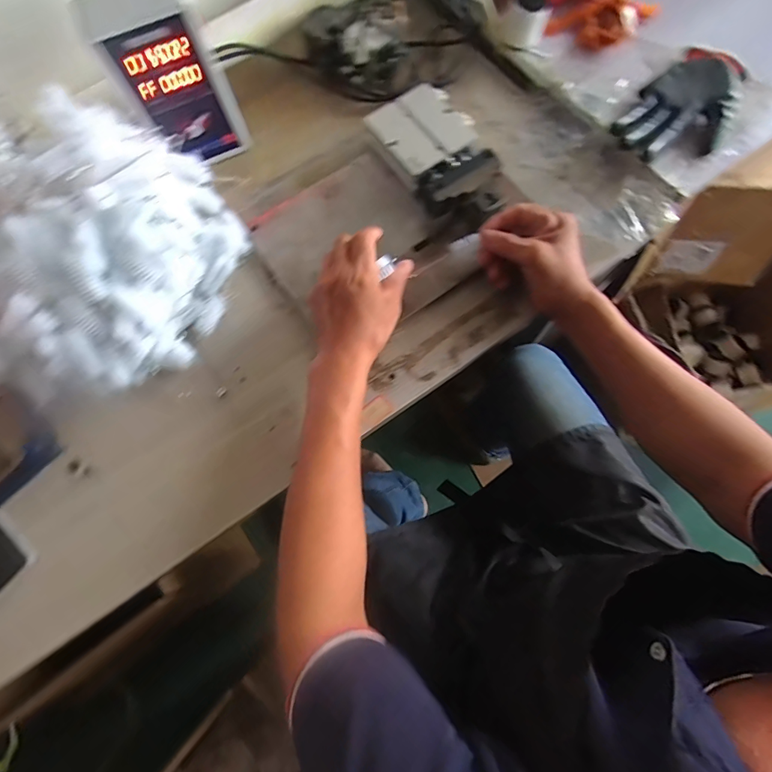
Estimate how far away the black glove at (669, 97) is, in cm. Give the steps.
Edges: (731, 55), (643, 161)
Real size ~ 16.9 cm
Apparent size = sqrt((731 - 643)**2 + (161 - 55)**2) = 138 px
Focal length ~ 420 px
Depth = focal length * real size / apparent size = 420 * 16.9 / 138 = 51.4 cm
